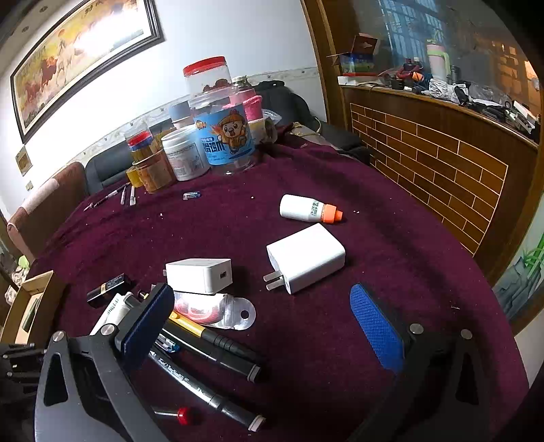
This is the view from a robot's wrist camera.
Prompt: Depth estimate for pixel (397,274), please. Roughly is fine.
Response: 16 cm

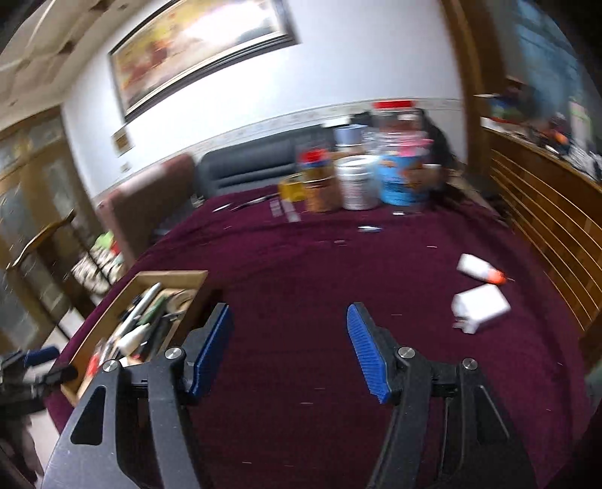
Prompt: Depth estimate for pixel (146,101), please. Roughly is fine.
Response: 158 cm

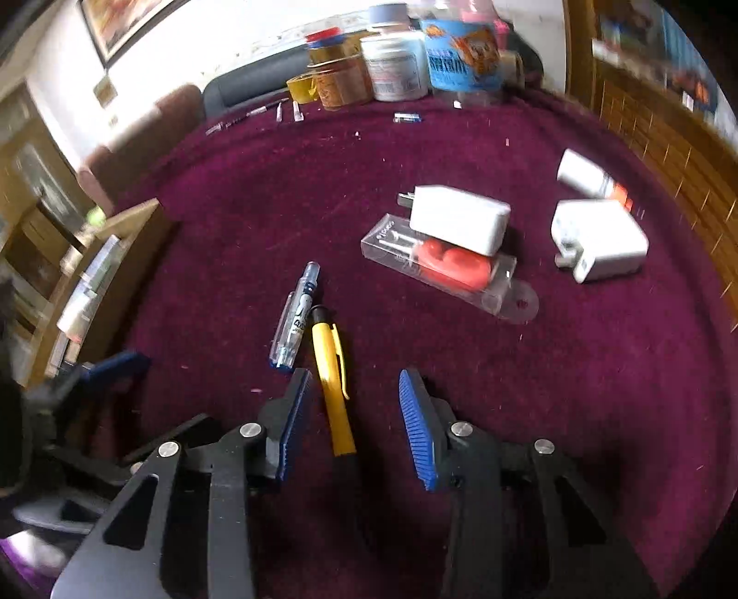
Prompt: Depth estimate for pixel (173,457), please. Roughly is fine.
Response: 6 cm

